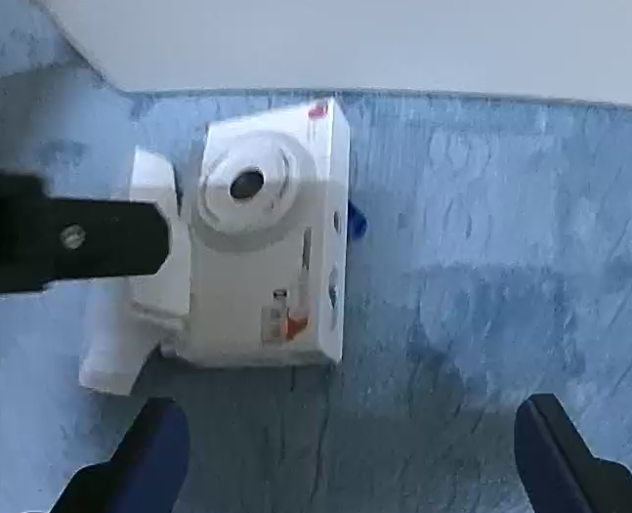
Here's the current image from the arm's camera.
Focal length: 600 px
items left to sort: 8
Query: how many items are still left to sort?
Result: 8 items
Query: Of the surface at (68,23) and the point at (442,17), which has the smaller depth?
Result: The point at (442,17)
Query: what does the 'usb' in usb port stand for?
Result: universal serial bus
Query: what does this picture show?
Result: a white boxy device with a round dial-like part on its front lies on a blue surface, with dark gripper parts around the edges of the view.
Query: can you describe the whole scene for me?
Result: a white box-shaped item with a round raised part and a few small colored stickers sits on a streaky blue surface, next to another white piece. dark gripper parts poke in from the left and the bottom corners. a plain pale panel or edge runs along the top.
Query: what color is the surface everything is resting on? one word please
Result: blue
